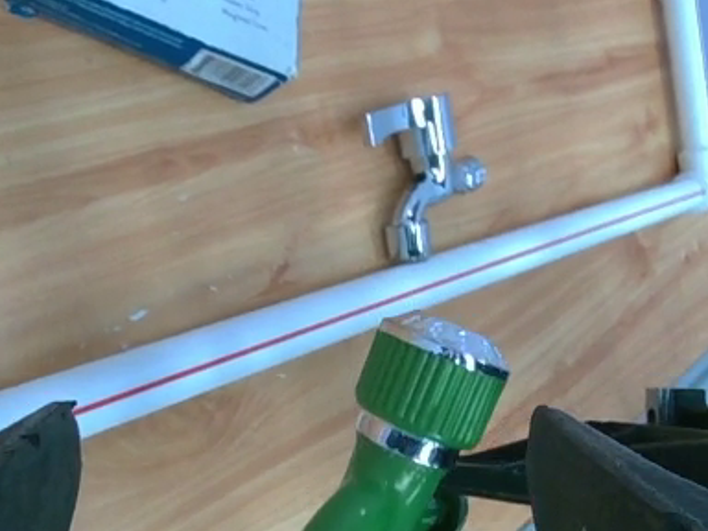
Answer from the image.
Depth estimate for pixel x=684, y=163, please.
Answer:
Roughly 67.9 centimeters from the viewpoint.
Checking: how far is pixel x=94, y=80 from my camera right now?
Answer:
It's 31.0 centimeters away.
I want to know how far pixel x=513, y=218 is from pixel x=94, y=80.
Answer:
28.4 centimeters
